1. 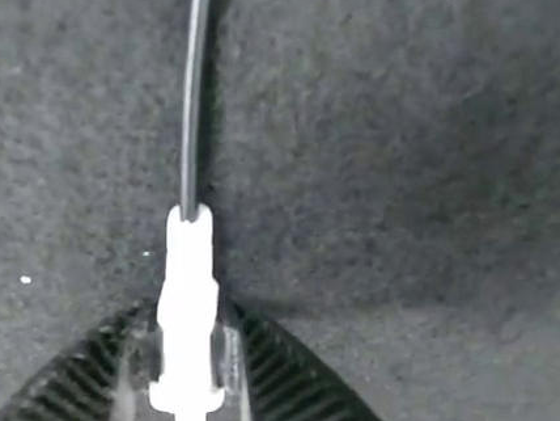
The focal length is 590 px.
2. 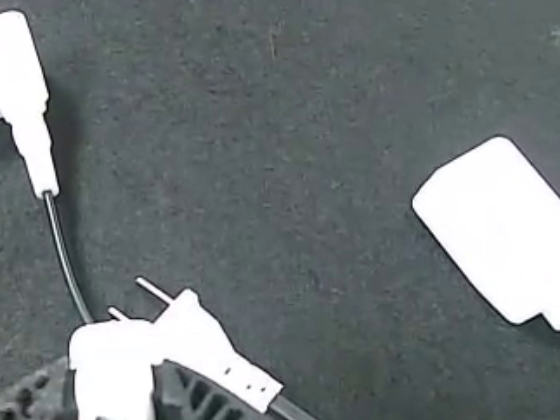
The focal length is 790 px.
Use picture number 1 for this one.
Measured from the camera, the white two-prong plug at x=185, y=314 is 4 inches away.
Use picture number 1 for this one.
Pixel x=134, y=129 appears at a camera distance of 4 inches.
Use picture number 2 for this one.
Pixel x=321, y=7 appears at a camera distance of 12 inches.
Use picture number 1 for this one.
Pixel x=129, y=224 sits 4 inches from the camera.
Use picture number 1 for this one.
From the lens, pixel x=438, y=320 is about 5 inches away.
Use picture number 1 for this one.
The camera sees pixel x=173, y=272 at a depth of 4 inches.
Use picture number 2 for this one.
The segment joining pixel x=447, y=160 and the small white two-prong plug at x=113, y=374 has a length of 7 inches.
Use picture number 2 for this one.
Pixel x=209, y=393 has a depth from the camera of 5 inches.
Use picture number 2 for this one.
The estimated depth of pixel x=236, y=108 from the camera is 11 inches.
